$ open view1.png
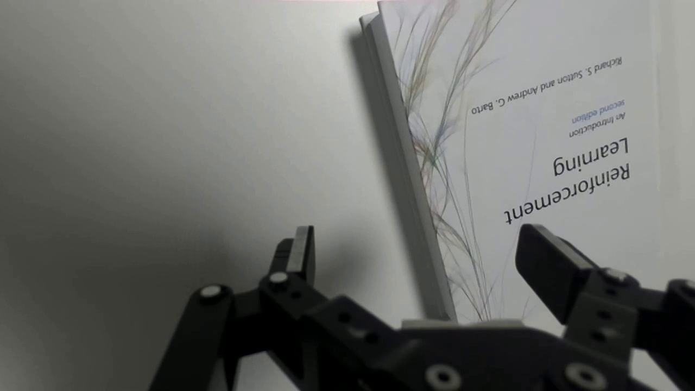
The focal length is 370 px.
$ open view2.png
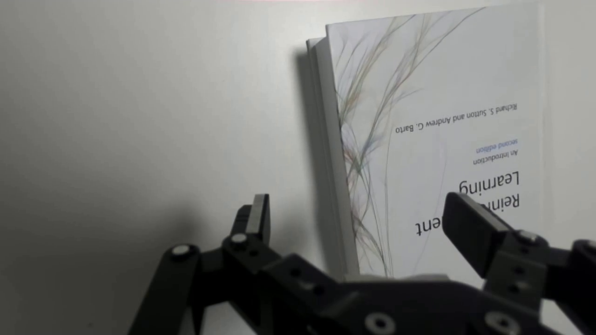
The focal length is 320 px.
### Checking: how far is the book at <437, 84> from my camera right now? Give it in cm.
~22.6 centimeters

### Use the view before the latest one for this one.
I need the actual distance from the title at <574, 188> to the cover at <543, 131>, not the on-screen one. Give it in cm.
~5.0 centimeters

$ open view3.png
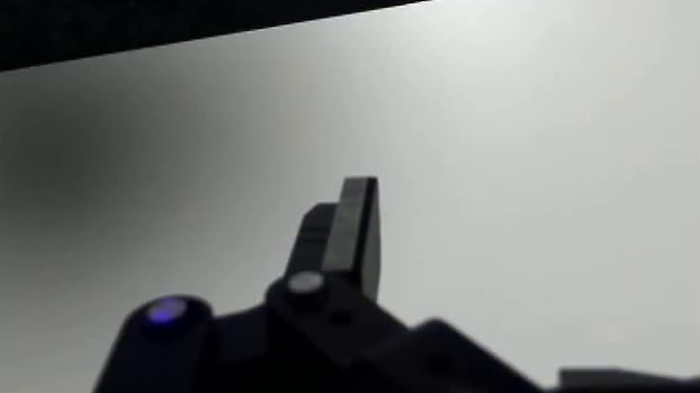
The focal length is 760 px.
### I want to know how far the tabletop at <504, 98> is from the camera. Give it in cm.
~53.5 centimeters

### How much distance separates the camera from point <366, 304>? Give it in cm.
~11.2 centimeters

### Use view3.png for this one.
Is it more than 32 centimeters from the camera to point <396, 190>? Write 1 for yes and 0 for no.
1

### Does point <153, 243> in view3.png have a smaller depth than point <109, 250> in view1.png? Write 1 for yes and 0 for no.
0

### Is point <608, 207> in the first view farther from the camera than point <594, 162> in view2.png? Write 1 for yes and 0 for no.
0

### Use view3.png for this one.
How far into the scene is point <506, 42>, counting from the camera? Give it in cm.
~52.5 centimeters

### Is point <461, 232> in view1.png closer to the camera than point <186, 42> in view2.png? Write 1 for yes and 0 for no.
0

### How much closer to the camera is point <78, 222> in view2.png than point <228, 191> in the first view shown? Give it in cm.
3.5 centimeters

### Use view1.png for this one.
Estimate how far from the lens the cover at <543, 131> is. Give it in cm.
~24.0 centimeters

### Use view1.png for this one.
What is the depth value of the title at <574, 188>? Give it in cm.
~25.6 centimeters

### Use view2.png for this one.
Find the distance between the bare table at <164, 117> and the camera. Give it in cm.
~21.5 centimeters

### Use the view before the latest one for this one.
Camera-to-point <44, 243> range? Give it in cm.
~20.6 centimeters

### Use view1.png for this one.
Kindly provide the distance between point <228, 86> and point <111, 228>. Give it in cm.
~11.7 centimeters

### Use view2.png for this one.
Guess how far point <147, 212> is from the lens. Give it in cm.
~22.1 centimeters

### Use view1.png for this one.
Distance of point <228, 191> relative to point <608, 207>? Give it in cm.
~26.7 centimeters

